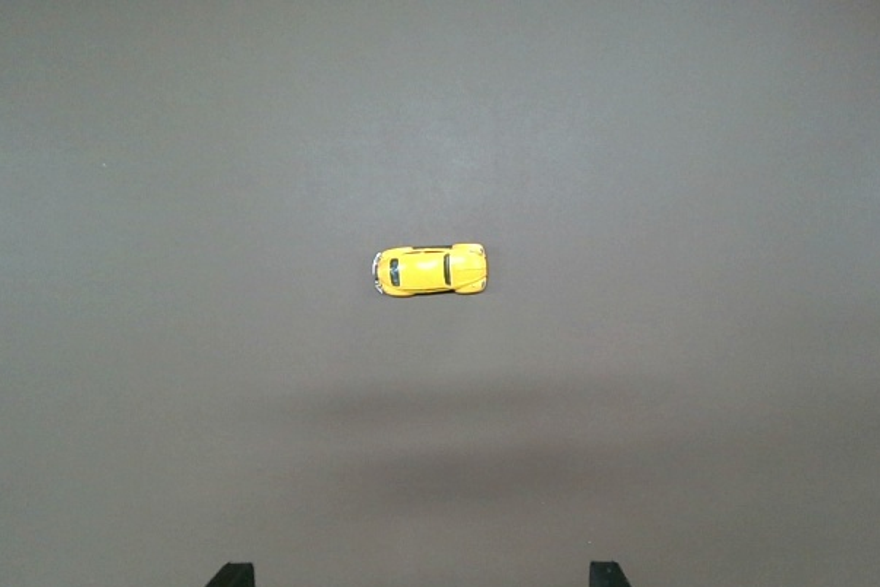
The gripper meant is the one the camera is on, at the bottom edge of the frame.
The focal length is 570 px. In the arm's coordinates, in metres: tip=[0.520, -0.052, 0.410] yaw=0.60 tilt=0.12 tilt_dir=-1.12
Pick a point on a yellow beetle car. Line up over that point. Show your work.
Yellow beetle car: at (407, 270)
Where the gripper would land: (456, 334)
Gap right in the image ~ -0.044 m
Gap up in the image ~ 0.067 m
Image right, in the arm's axes = (cos(yaw), sin(yaw)) = (cos(0.60), sin(0.60)) = (0.825, 0.565)
Image up, in the arm's axes = (-sin(yaw), cos(yaw)) = (-0.565, 0.825)
Move = gap right * image right + gap up * image up = -0.044 * (0.825, 0.565) + 0.067 * (-0.565, 0.825) = (-0.074, 0.030) m
Goal = tip + move = (0.520, -0.052) + (-0.074, 0.030) = (0.446, -0.022) m
Distance to move = sqrt((-0.074)**2 + 0.030**2) = 0.080 m
Lined up before moving (within 0.02 m)? 0.080 >= 0.02, so no
